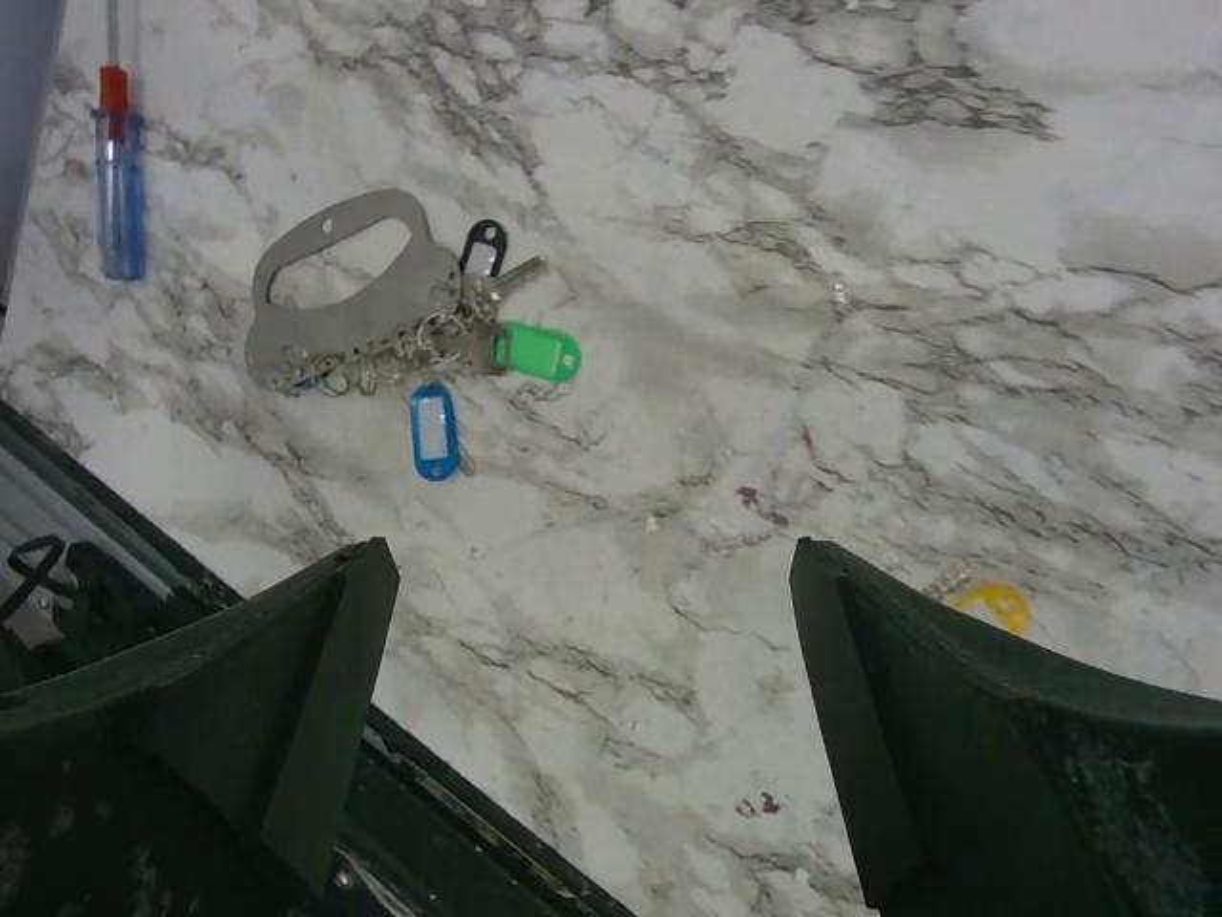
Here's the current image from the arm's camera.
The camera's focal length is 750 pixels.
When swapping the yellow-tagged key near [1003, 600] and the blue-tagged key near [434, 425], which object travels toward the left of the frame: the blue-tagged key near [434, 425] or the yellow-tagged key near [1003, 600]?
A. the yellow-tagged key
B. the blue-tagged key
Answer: A
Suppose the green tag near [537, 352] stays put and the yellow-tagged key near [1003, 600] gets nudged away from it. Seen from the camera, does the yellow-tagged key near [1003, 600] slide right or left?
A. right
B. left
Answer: A
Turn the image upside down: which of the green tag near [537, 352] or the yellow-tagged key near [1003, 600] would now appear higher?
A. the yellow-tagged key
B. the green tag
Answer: A
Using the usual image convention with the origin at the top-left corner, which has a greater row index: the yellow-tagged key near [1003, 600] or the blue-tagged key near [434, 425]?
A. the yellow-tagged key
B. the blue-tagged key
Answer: A
